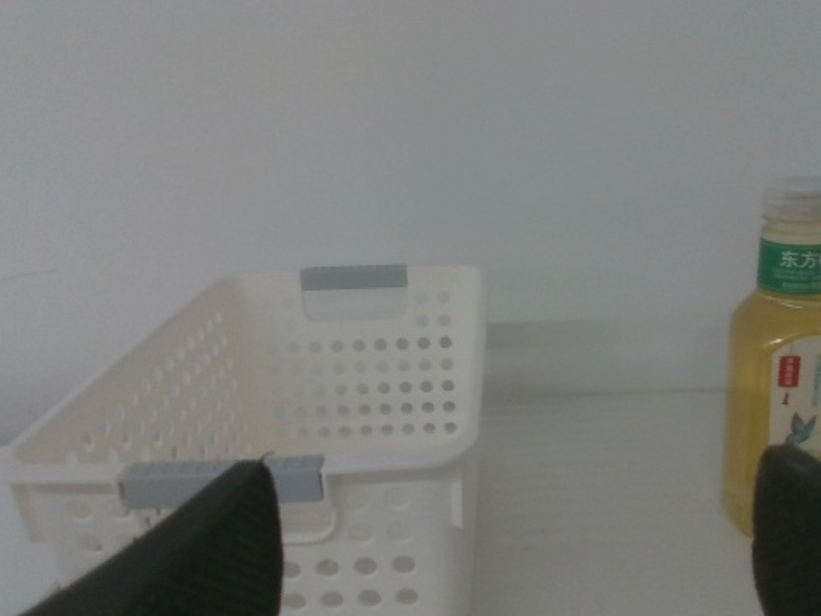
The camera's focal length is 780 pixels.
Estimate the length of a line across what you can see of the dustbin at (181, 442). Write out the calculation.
Physical span ≈ 18.0 cm
Edges: (14, 442), (475, 442)
Apparent span = 475 - 14 = 461 px
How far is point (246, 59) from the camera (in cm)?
55.4
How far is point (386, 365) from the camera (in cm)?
53.8
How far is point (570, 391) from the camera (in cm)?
66.2
